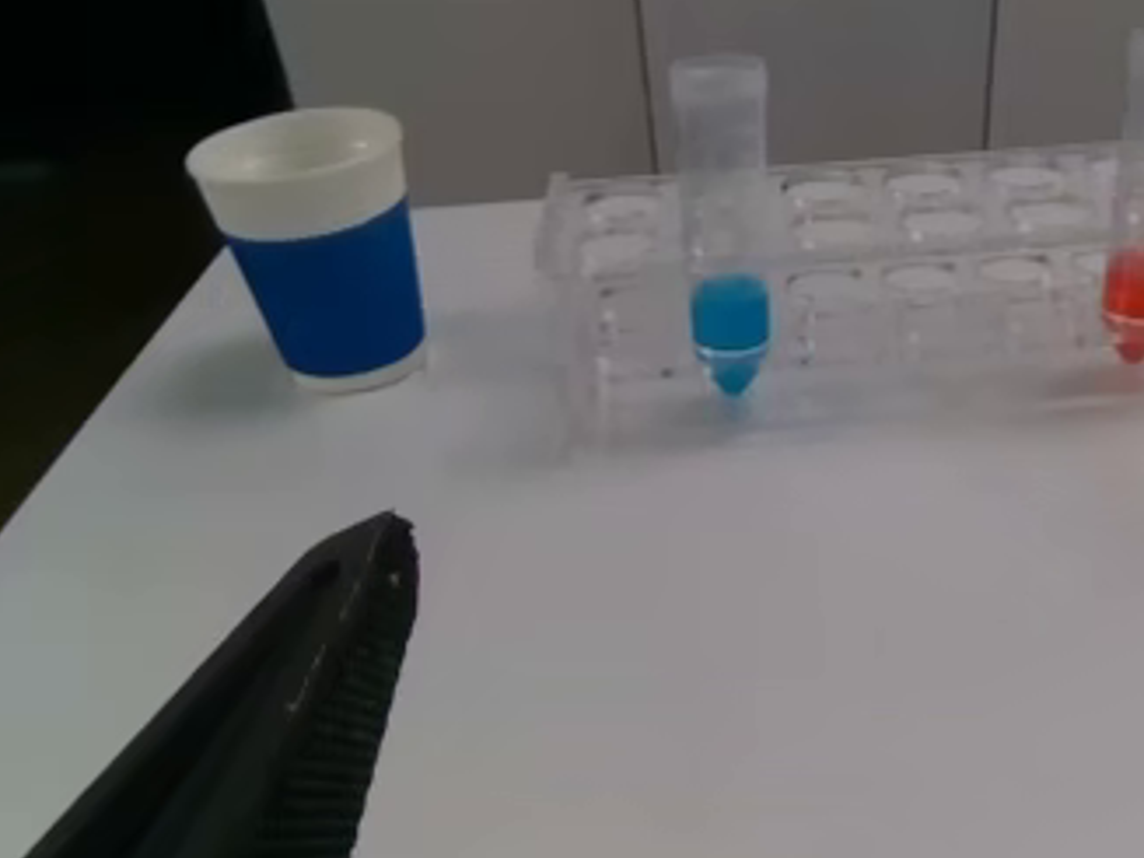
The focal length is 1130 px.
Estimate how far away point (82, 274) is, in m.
2.521
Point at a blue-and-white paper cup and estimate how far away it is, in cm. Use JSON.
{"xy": [306, 183], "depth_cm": 39.5}
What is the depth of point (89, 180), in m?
2.953
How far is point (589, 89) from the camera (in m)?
1.284
